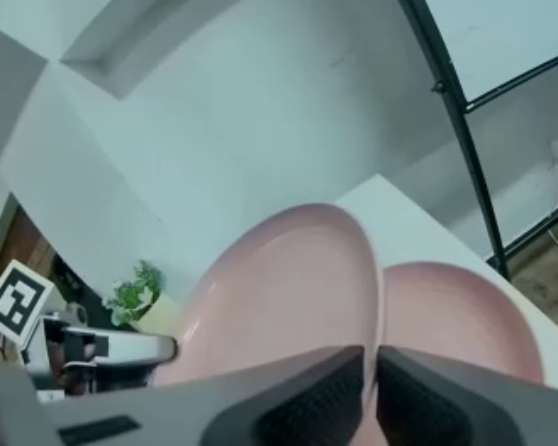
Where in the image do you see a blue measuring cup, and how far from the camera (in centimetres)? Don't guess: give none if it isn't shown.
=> none
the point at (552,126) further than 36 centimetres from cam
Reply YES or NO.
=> YES.
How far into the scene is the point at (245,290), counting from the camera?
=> 26 centimetres.
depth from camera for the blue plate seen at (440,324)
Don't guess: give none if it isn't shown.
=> none
